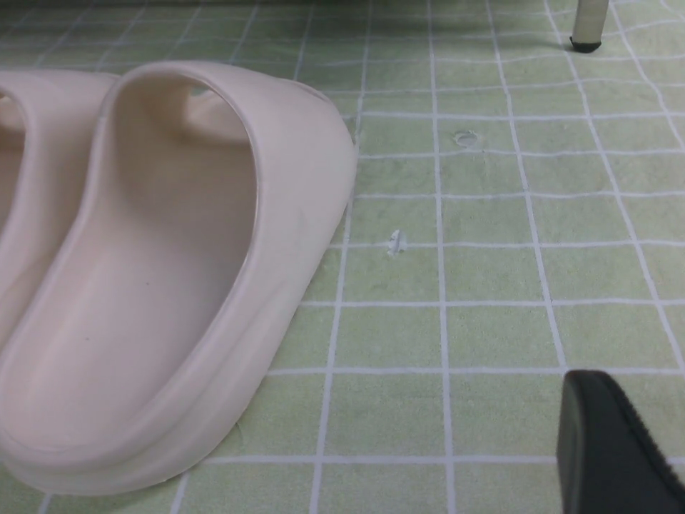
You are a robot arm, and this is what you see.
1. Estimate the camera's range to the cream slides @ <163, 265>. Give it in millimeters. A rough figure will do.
320 mm
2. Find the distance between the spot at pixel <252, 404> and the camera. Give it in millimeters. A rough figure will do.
269 mm
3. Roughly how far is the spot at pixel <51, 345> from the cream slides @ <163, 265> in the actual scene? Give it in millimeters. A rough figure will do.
62 mm
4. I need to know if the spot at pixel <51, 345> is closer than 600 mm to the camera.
yes
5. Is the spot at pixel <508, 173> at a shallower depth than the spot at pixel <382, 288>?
no
